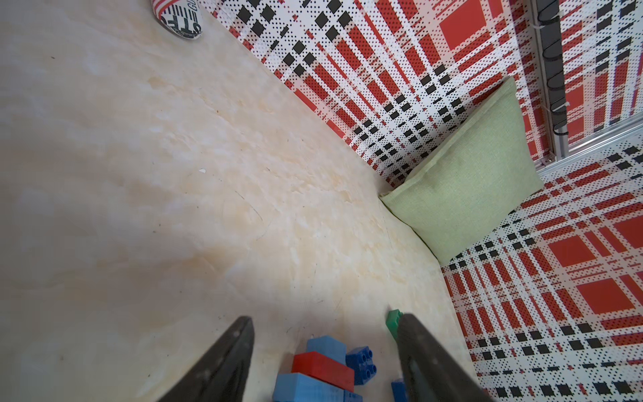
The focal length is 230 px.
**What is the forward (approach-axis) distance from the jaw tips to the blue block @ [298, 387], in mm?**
44

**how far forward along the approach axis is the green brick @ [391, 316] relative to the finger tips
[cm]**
20.9

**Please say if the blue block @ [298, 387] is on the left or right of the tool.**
left

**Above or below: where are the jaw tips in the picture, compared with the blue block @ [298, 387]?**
above

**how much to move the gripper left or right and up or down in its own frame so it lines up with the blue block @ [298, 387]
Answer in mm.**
23 left and 139 down

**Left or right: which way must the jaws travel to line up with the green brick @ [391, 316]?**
right

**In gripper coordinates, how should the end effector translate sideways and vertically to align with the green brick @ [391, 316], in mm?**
120 right and 268 down

